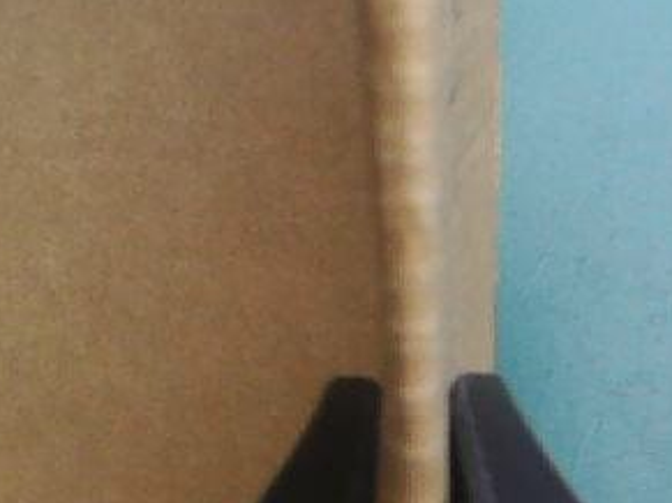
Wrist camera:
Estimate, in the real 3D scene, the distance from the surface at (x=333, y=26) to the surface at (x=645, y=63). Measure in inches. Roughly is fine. 10 inches
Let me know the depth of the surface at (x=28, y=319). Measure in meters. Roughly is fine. 0.19 meters
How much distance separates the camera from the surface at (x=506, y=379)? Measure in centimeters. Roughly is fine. 38 centimeters
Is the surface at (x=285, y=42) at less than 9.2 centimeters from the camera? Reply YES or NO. NO
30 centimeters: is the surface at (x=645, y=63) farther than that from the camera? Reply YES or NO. YES
